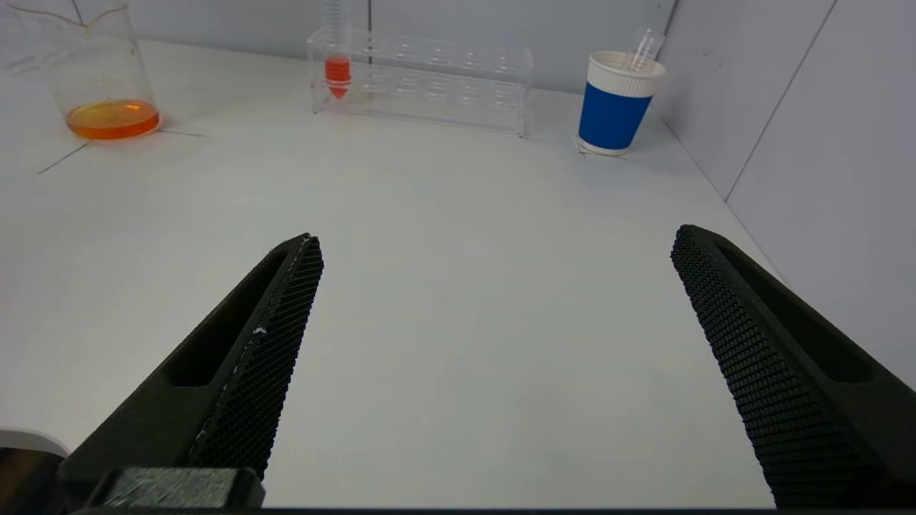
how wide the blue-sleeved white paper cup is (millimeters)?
63 millimeters
